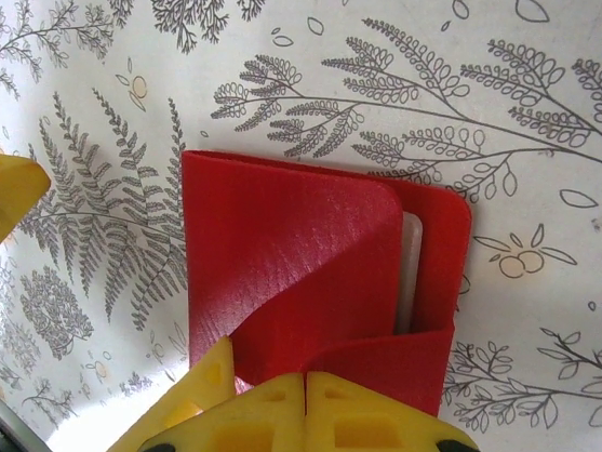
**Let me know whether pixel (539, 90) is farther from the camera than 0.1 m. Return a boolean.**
false

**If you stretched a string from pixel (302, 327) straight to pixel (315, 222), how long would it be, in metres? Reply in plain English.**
A straight line from pixel (302, 327) to pixel (315, 222) would be 0.030 m long.

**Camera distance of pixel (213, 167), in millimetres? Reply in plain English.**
The estimated depth of pixel (213, 167) from the camera is 120 mm.

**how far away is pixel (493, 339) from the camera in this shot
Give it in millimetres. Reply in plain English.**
The z-distance from the camera to pixel (493, 339) is 97 mm.

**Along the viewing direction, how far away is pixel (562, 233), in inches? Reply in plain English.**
Seen from the camera, pixel (562, 233) lies at a depth of 3.3 in.

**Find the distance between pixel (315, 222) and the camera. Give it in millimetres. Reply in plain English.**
The depth of pixel (315, 222) is 104 mm.

